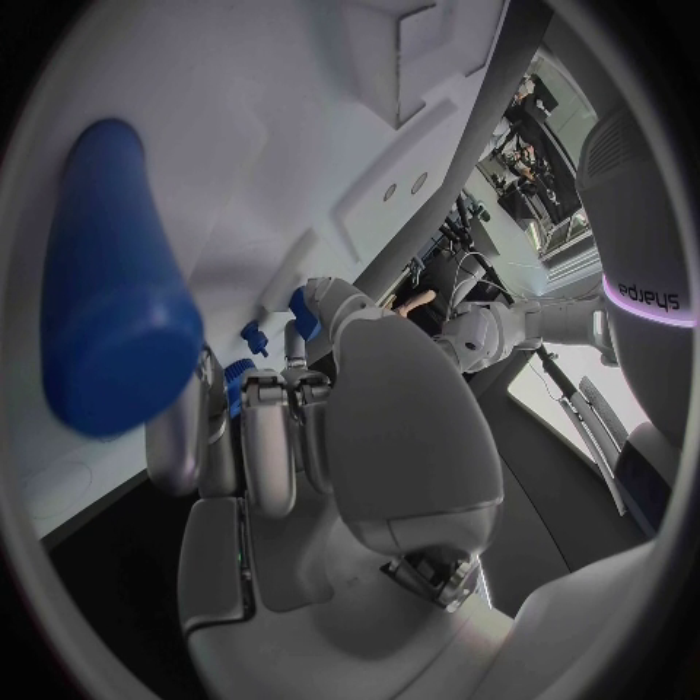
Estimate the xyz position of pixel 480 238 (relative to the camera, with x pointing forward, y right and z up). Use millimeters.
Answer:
(1112, 959, 628)

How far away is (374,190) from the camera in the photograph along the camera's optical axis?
0.107 meters

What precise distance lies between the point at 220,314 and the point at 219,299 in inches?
0.43

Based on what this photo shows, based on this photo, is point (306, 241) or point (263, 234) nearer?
point (263, 234)

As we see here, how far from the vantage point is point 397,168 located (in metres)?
0.104

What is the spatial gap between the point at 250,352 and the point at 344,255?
0.105 metres

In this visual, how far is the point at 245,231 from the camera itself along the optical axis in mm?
67

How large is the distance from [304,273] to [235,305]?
0.154 ft

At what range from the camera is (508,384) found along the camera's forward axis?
6.709ft

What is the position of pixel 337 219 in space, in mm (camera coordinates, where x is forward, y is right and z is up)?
(114, -4, 66)

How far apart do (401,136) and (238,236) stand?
0.342 feet

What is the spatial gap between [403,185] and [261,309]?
130 mm

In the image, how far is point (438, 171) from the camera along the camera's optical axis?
15.8 cm

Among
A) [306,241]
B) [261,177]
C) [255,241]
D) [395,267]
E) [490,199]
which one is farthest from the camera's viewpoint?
[490,199]

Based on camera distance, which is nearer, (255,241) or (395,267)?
(255,241)

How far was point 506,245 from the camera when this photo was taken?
6.989 ft

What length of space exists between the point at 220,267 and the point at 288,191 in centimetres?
3.7

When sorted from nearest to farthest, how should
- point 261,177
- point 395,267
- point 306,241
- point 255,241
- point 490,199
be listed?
point 261,177
point 255,241
point 306,241
point 395,267
point 490,199

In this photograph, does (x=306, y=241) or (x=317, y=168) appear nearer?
(x=317, y=168)

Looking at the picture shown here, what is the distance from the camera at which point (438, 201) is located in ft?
1.009

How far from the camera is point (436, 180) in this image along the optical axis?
17.7cm

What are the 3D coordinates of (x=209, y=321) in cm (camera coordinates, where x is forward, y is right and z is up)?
(8.5, -6.7, 1.1)

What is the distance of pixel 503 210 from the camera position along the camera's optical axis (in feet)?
6.843
